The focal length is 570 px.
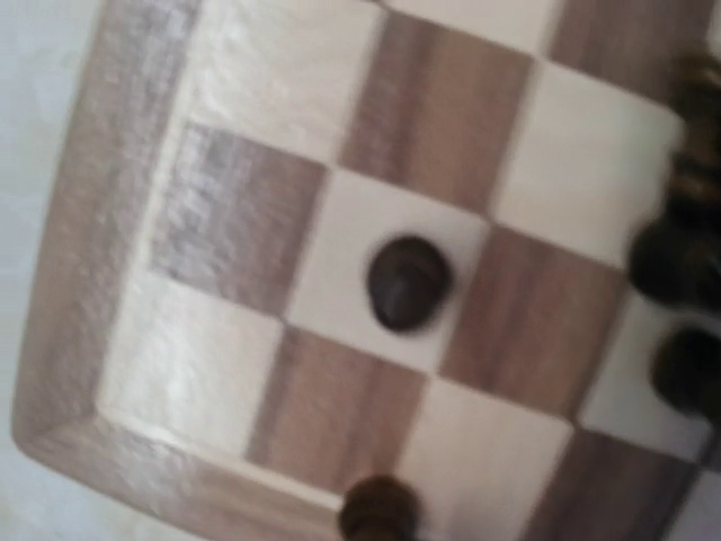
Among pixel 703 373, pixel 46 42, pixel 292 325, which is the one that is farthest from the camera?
pixel 46 42

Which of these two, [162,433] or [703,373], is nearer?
[703,373]

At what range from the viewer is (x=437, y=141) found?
3.97 inches

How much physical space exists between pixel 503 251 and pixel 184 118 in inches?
2.54

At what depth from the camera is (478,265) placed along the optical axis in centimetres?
10.3

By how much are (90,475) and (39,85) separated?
0.096m

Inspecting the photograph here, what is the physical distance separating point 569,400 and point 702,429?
0.030 m

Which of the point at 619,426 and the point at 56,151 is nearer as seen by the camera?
the point at 619,426

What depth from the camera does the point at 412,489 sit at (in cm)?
11.0

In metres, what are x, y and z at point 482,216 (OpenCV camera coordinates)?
(0.023, -0.010, 0.102)

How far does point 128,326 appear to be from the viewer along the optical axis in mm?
111

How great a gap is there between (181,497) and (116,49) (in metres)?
0.094

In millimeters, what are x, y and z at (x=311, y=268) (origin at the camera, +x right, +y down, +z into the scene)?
(-8, 0, 106)

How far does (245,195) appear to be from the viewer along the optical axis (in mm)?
106

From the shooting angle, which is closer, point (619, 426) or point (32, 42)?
point (619, 426)

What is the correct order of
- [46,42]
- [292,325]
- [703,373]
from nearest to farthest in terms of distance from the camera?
[703,373] → [292,325] → [46,42]

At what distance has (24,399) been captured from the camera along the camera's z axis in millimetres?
117

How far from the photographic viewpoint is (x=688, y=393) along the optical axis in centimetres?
9.0

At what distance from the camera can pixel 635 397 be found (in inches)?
4.06

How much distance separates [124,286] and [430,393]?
0.064 m

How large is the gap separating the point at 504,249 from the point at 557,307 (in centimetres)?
1.5

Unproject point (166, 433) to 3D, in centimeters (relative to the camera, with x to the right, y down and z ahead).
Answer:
(-3.9, 3.4, 11.4)

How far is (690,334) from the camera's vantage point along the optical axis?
98mm
